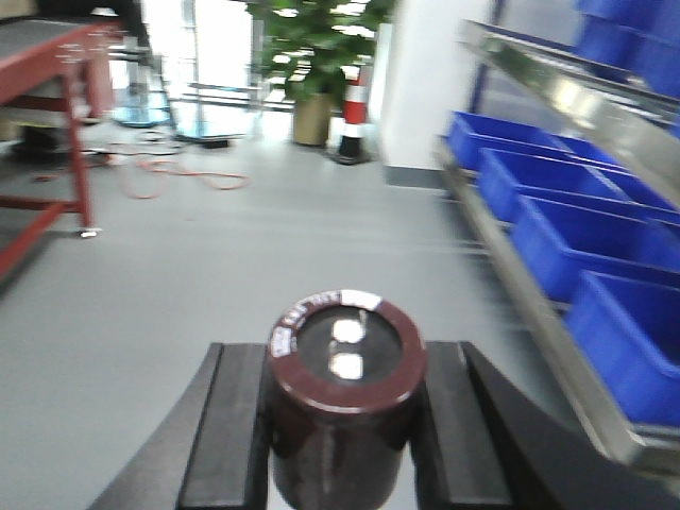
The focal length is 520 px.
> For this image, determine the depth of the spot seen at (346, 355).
11 centimeters
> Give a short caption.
Gripper holding a dark cylinder indoors
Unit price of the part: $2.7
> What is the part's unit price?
The part's unit price is $2.7.
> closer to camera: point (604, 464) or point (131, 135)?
point (604, 464)
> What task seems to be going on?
Holding or moving a small cylindrical part
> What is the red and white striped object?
It looks like a traffic cone standing on the floor.
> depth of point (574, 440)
10 centimeters
